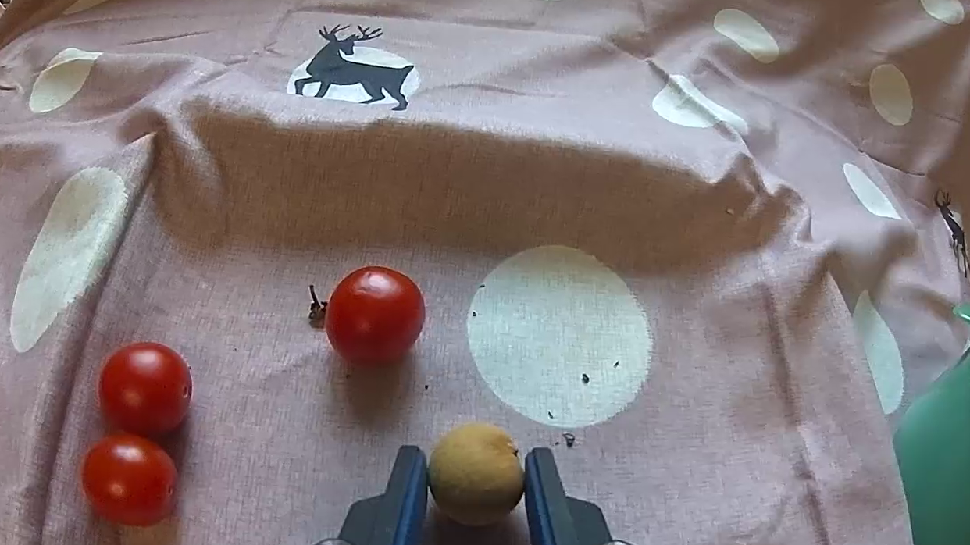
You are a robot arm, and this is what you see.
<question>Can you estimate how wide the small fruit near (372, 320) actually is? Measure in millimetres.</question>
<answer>It's about 28 mm across.</answer>
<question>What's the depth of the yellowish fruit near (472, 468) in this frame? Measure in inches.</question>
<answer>That's 4.4 in.</answer>
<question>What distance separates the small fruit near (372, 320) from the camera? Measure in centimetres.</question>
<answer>About 12.8 cm from the camera.</answer>
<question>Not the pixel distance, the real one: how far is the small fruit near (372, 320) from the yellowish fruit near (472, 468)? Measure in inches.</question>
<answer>Somewhere around 1.9 in.</answer>
